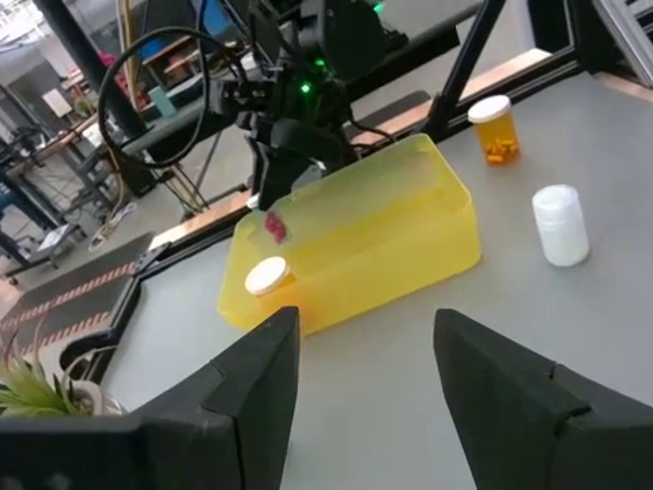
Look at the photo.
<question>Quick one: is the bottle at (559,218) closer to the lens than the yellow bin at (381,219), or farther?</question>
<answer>closer</answer>
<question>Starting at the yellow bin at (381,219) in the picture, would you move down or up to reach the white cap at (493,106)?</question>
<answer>up</answer>
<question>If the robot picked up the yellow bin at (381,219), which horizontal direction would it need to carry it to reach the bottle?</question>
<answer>right</answer>
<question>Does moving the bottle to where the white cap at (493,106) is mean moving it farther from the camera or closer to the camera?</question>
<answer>farther</answer>
